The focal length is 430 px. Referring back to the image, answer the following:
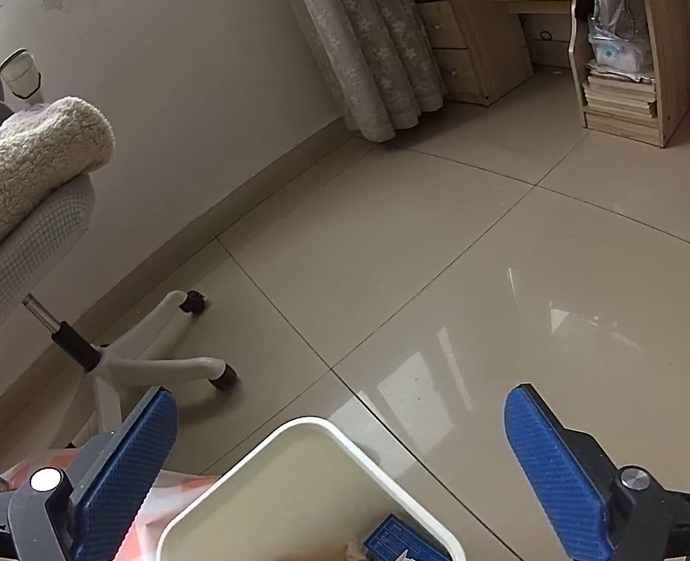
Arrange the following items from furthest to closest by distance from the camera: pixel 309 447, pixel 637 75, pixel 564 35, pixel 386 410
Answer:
pixel 564 35, pixel 637 75, pixel 386 410, pixel 309 447

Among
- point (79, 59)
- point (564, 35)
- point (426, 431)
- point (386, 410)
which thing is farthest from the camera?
point (564, 35)

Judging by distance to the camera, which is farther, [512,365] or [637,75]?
[637,75]

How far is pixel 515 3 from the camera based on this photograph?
3.414ft

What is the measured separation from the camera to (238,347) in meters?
0.903

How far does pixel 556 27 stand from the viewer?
1.150m

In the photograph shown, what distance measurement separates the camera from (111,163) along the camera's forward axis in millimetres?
1087

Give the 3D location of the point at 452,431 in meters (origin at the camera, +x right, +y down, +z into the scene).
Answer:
(0.157, 0.220, 0.582)

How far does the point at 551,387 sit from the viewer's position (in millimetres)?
559

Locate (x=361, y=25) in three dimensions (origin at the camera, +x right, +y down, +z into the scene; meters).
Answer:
(0.044, -0.688, 1.008)

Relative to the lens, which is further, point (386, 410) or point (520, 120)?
point (520, 120)

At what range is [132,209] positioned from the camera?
1176 mm

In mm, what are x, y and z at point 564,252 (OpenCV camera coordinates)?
(405, -50, 716)

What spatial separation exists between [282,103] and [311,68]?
0.155 metres

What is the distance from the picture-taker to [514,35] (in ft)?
3.813

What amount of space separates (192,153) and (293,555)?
113.5 cm

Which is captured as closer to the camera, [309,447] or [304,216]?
[309,447]

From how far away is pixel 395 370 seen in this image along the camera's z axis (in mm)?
701

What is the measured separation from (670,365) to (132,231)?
1.370m

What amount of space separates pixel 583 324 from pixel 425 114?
3.156 feet

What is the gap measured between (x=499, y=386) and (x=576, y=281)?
238 millimetres

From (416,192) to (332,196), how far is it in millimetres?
268

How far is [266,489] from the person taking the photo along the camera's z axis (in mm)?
368
